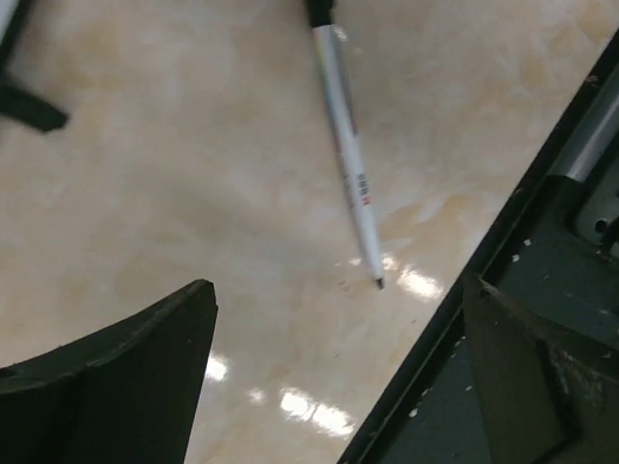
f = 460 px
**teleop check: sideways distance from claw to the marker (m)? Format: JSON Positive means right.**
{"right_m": -0.003}

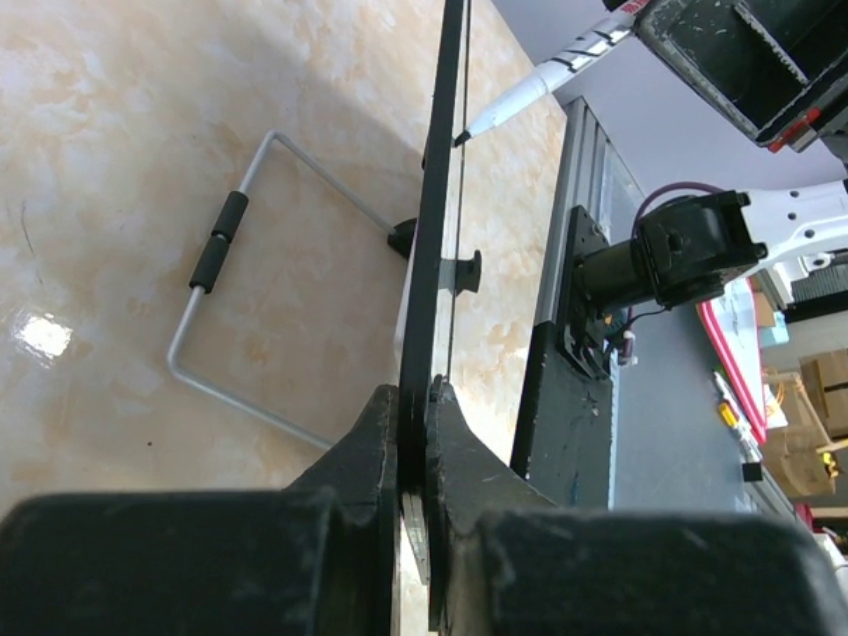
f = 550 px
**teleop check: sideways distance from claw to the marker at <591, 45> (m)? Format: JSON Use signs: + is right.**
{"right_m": 0.058}

